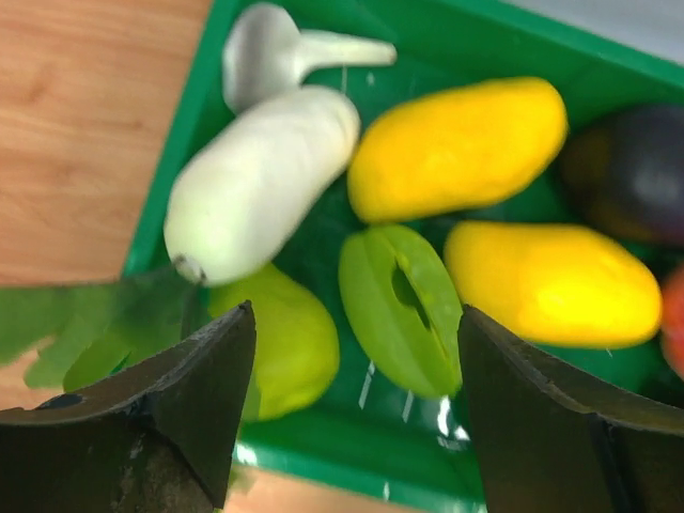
<question>If the robot turned its wrist camera as little as possible so that the yellow fruit at (455, 150) just slipped out of view, would it turn left or right?
a. right b. left</question>
<answer>b. left</answer>
<question>Sharing only one half of the picture, right or left, which half would mostly leave out the purple eggplant?
a. right b. left</question>
<answer>b. left</answer>
<question>Suppose a detector swapped the horizontal pixel positions of the yellow fruit at (455, 150) and the green toy pear, with x growing rightward. Would the x-value it gives the yellow fruit at (455, 150) be too small or too large?
a. too small b. too large</question>
<answer>a. too small</answer>
<question>If the purple eggplant must end up exactly halfway across the photo, which way does it travel, left or right?
a. right b. left</question>
<answer>b. left</answer>
<question>In the camera image, if the gripper moves a little to the left, is it moving toward or away from the long white plastic radish?
a. away from b. toward</question>
<answer>b. toward</answer>
<question>From the camera's own point of view, is the green plastic tray at (648, 75) toward its right or left?
a. right b. left</question>
<answer>a. right</answer>
